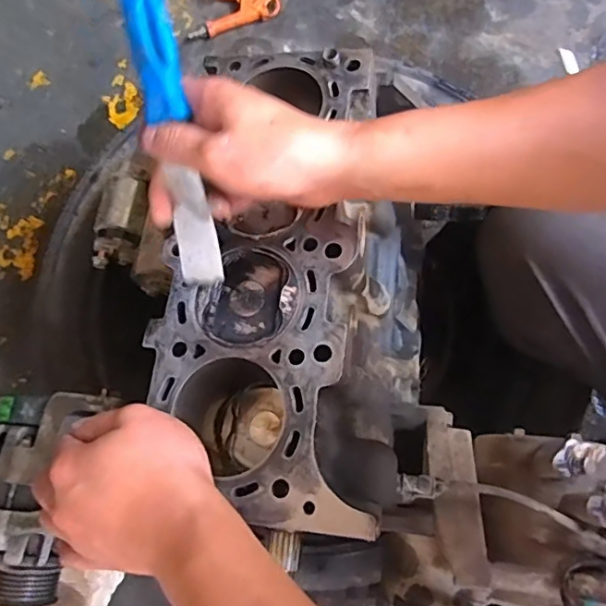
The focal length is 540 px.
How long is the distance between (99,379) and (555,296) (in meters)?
0.494

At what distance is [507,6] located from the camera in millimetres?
802

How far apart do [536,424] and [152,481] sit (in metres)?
0.474

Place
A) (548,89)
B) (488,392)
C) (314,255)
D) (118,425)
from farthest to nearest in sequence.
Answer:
1. (488,392)
2. (314,255)
3. (118,425)
4. (548,89)

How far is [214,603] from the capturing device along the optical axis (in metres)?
0.263

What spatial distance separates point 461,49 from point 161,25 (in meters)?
0.616

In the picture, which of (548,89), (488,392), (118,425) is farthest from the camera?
(488,392)

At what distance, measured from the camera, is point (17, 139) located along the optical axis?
82.0cm

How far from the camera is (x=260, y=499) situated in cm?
33.2

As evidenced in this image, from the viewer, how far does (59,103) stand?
83.1 centimetres

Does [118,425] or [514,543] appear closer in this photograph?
[118,425]

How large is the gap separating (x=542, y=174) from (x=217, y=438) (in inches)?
12.00

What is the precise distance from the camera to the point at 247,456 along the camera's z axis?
16.98 inches

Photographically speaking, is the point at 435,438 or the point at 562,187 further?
the point at 435,438

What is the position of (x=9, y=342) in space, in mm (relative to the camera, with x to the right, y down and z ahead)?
(-403, 53, 765)

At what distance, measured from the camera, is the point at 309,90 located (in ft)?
1.433

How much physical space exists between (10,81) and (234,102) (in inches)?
27.91

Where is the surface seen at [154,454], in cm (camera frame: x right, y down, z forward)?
(-8.5, 8.7, 32.0)

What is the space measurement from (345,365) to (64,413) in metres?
0.236

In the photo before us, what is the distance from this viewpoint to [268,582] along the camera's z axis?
0.266 meters

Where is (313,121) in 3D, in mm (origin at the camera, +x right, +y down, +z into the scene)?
(6, -107, 316)

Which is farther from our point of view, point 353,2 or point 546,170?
point 353,2

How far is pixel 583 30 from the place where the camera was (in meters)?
0.790
